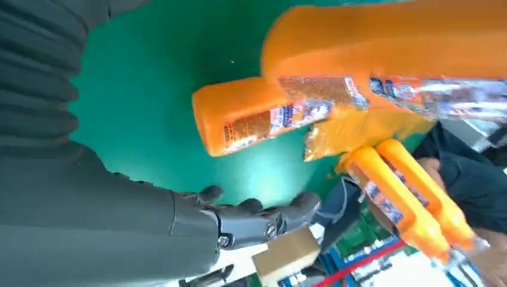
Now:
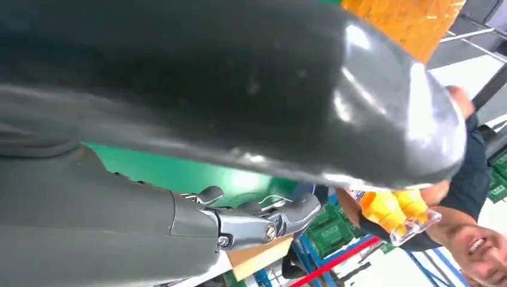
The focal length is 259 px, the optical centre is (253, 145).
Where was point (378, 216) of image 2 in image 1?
[417, 241]
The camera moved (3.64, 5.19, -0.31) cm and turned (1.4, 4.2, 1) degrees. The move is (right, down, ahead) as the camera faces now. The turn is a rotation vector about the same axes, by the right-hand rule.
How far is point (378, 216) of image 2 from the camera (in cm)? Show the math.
Same point in image 1: (417, 241)
Lens distortion: small
With the camera's turn undone = (417, 241) rotated by (-1.4, -4.2, -1) degrees = (394, 241)
Disparity in y = 241 - 216 = 25 px
Pixels from centre = 241 - 145 = 96 px
Depth = (focal length * move down - pixels from centre * move ahead) / disparity = (259 * 5.19 - 96 * (-0.31)) / 25 = (1344.21 - (-29.76)) / 25 = 1373.97 / 25 = 55.0 cm
